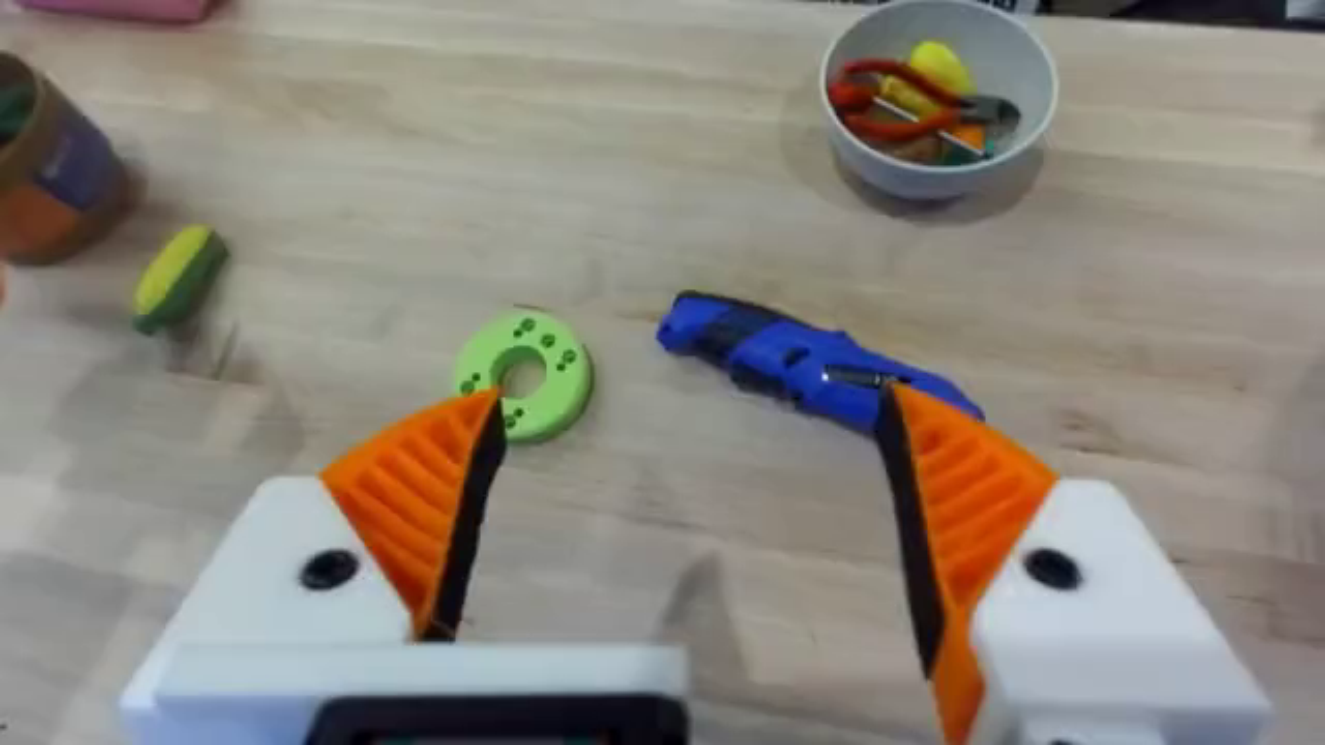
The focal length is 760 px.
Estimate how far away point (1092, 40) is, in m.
0.586
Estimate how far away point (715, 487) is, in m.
0.474
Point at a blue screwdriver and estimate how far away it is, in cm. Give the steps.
Position in the image: (806, 371)
Endpoints: (805, 413), (837, 332)
Size in the image = √((837 − 805)² + (413 − 332)²) = 87 px
Actual size ≈ 5.4 cm
Distance = focal length × actual size ÷ size in the image = 760 × 5.4 ÷ 87 = 47.2 cm
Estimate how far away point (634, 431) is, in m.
0.493
